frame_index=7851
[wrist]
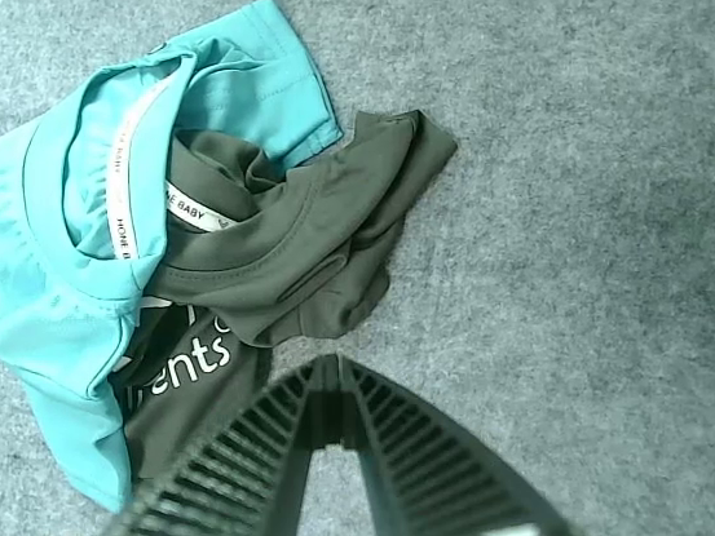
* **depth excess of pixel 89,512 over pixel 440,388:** 2 inches.
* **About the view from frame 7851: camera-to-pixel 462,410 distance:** 11 inches.
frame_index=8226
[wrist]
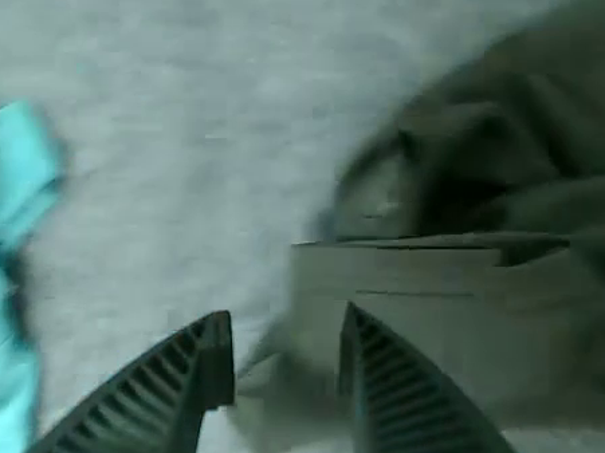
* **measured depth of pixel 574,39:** 10 inches.
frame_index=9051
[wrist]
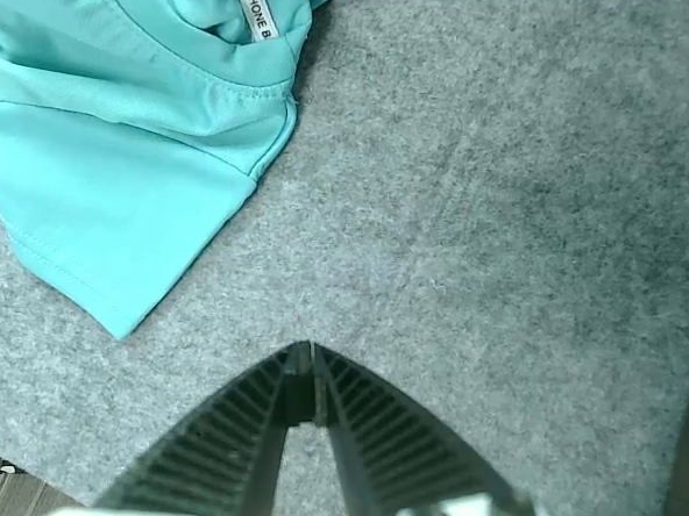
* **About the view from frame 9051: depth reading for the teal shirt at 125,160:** 10 inches.
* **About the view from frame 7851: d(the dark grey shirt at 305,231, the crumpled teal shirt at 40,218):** 5 inches.
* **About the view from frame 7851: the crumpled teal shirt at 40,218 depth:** 11 inches.
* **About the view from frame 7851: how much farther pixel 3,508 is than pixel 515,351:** 3 inches.
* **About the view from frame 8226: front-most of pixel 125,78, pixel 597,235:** Pixel 597,235.
